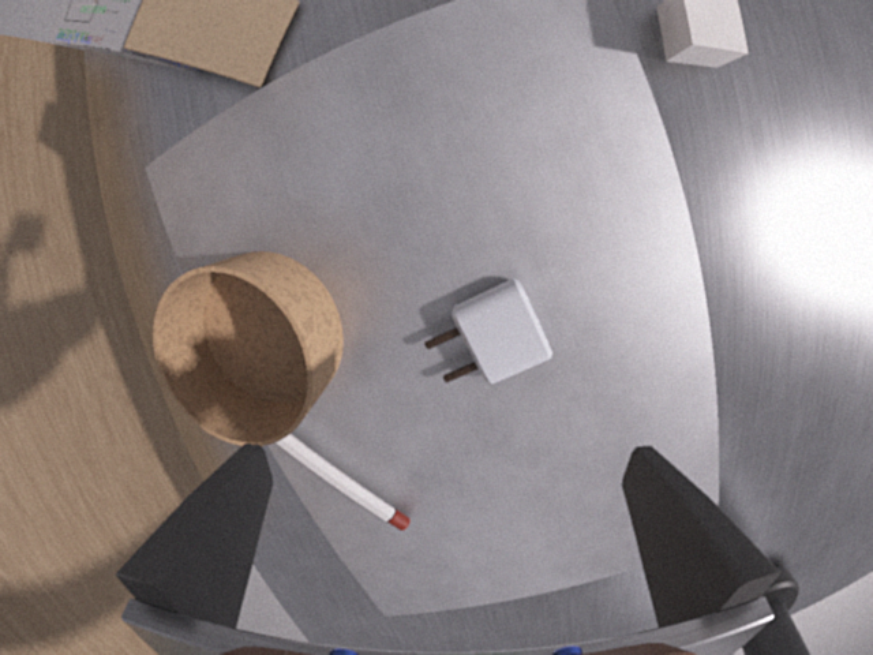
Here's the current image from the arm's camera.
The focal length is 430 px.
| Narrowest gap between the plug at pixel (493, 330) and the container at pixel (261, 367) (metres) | 0.042 m |
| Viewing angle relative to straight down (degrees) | 19 deg |
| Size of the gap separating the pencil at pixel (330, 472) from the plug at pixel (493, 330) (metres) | 0.087 m |
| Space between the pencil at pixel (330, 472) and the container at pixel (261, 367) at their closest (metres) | 0.004 m |
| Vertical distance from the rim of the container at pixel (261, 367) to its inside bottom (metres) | 0.041 m |
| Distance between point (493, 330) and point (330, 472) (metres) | 0.126 m |
